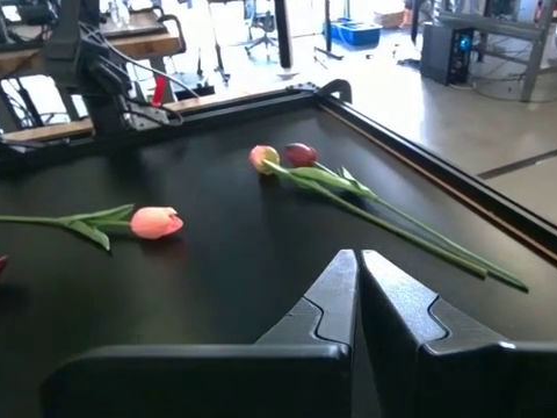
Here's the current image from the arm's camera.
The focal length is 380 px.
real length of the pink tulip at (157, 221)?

Around 5.0 centimetres long.

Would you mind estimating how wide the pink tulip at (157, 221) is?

Looks like 3.2 centimetres.

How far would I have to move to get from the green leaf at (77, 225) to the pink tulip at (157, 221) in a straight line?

They're about 10.4 centimetres apart.

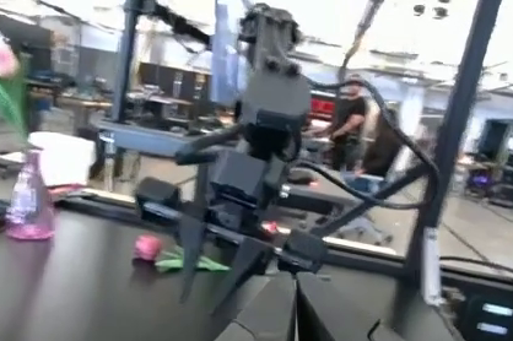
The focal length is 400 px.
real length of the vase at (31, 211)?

Around 14.1 centimetres long.

